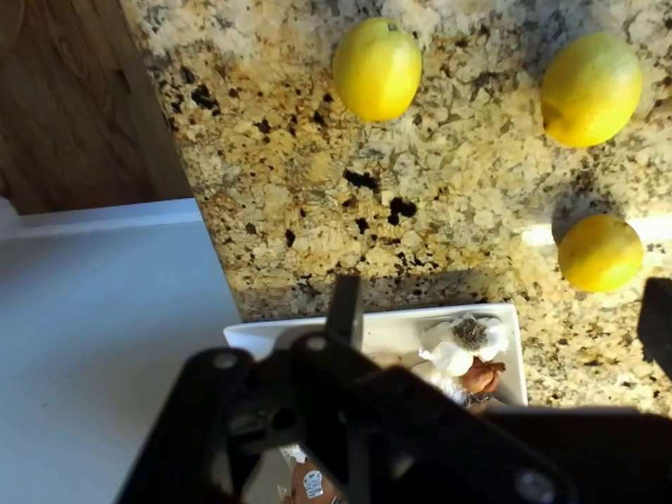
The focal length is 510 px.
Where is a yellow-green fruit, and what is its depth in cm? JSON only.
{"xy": [378, 61], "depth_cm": 31.6}
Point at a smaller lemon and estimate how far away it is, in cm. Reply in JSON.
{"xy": [602, 249], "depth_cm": 36.9}
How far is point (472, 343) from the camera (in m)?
0.426
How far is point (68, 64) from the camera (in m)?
1.365
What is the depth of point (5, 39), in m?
1.343
